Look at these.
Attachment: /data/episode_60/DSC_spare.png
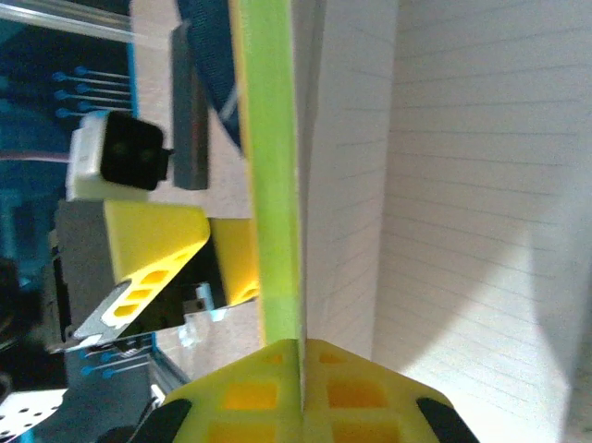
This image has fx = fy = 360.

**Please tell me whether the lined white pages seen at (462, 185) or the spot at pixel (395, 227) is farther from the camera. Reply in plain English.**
Ranking the lined white pages seen at (462, 185) and the spot at pixel (395, 227) by depth, the farther comes out as the spot at pixel (395, 227).

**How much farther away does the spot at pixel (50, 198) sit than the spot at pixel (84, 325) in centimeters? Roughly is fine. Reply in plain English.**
The spot at pixel (50, 198) is farther from the camera than the spot at pixel (84, 325) by 58 cm.

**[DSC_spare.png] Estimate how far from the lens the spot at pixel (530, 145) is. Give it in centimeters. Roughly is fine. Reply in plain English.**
The distance from the camera to the spot at pixel (530, 145) is 15 cm.

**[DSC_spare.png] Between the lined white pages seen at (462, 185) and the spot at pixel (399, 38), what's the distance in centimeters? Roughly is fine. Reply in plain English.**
The distance of the lined white pages seen at (462, 185) from the spot at pixel (399, 38) is about 8 cm.

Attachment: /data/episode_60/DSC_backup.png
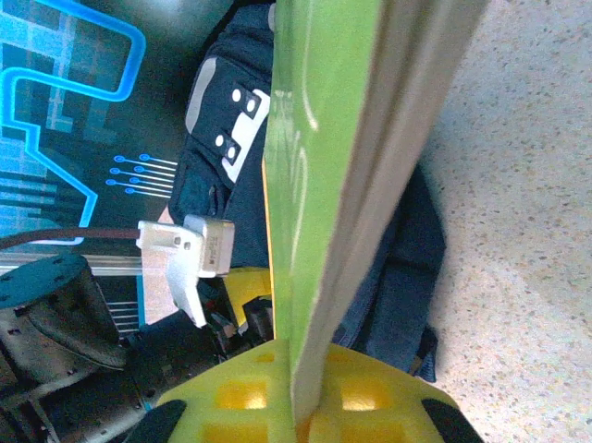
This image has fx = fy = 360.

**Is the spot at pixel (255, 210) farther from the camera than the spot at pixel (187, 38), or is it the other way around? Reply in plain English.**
Of the spot at pixel (255, 210) and the spot at pixel (187, 38), the one sitting further away is the spot at pixel (187, 38).

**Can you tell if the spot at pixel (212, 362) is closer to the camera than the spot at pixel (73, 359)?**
no

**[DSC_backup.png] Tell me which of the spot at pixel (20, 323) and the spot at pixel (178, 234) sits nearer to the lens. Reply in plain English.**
Looking at the spot at pixel (20, 323) and the spot at pixel (178, 234), what sits nearer the lens is the spot at pixel (20, 323).

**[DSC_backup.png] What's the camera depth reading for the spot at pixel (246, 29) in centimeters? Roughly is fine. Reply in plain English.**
The spot at pixel (246, 29) appears at a camera distance of 41 cm.

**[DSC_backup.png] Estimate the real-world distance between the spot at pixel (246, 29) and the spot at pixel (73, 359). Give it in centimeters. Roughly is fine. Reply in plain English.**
A string stretched from the spot at pixel (246, 29) to the spot at pixel (73, 359) would measure 37 cm.

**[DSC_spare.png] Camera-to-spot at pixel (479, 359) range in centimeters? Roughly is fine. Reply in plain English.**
The camera is separated from the spot at pixel (479, 359) by 18 cm.

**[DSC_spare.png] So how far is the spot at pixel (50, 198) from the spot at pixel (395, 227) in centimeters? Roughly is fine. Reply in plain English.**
Measured in 3D, the distance from the spot at pixel (50, 198) to the spot at pixel (395, 227) is 76 cm.

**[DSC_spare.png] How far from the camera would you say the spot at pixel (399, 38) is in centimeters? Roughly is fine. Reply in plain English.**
Relative to the camera, the spot at pixel (399, 38) sits at a depth of 18 cm.

